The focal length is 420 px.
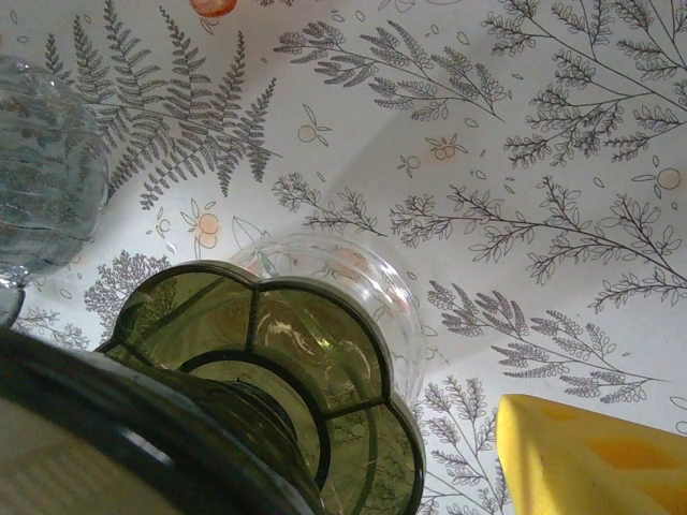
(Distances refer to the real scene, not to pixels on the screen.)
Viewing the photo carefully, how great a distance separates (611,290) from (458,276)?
0.219 ft

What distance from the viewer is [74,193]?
0.198 meters

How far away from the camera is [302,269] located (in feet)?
0.677

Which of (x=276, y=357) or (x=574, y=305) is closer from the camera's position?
(x=276, y=357)

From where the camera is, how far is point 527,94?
0.183 metres

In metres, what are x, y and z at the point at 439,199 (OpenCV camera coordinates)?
(0.043, -0.027, 0.193)

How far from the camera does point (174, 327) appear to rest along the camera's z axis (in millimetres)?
108

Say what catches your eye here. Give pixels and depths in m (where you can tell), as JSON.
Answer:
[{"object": "clear glass server", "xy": [370, 283]}, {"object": "dripper", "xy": [269, 355], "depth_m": 0.107}]

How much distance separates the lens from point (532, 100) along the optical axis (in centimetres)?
18.2

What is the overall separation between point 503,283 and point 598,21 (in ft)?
0.388

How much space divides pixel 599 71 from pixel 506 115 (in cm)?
4.2

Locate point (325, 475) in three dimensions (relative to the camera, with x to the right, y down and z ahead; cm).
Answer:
(-0.6, 5.8, 11.1)

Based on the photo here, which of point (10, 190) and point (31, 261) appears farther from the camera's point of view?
point (31, 261)

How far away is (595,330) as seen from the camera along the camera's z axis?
0.188 meters

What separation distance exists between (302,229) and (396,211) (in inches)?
1.82

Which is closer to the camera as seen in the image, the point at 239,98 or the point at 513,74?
the point at 513,74

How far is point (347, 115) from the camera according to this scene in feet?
0.642

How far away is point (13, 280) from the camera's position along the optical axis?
7.99 inches
